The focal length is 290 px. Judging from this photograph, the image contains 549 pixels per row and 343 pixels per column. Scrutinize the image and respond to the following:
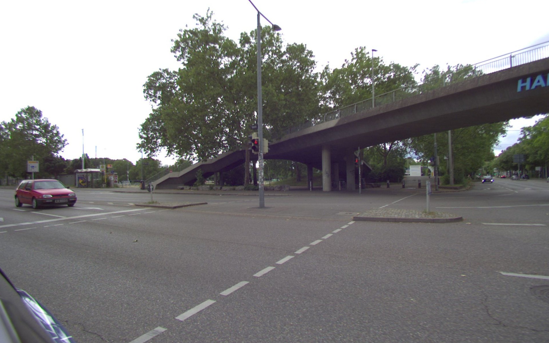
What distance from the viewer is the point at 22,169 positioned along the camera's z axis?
52355 mm

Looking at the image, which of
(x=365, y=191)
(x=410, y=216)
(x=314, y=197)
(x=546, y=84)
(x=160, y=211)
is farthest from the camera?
(x=365, y=191)

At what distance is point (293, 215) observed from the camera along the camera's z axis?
10226 millimetres

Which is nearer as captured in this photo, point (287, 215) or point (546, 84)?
point (287, 215)

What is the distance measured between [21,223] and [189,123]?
59.5ft

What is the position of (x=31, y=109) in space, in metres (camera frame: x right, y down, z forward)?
(-44.72, -11.18, 52.04)

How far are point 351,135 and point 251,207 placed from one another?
519 inches

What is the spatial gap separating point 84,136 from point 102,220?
1687 inches

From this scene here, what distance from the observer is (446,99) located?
17.1m

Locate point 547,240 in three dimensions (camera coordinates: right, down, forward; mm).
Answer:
(5641, 1385, 6007)

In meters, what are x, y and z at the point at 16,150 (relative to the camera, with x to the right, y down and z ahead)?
(-47.05, -3.64, 51.63)

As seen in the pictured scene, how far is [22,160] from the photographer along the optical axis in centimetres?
4940

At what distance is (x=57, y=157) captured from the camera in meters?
53.7

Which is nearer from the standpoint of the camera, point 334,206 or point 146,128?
point 334,206

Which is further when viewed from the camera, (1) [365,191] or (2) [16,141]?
(2) [16,141]

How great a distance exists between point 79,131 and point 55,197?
3607 cm

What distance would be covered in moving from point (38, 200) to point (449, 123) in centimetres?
2531

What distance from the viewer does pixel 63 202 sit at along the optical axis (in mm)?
15040

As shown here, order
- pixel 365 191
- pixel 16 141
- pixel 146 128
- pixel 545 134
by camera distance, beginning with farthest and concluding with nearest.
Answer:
pixel 545 134
pixel 16 141
pixel 146 128
pixel 365 191

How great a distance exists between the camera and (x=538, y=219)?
872 cm

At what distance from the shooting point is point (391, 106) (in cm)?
1945

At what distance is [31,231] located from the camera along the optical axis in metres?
8.23

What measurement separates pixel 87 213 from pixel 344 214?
1051cm
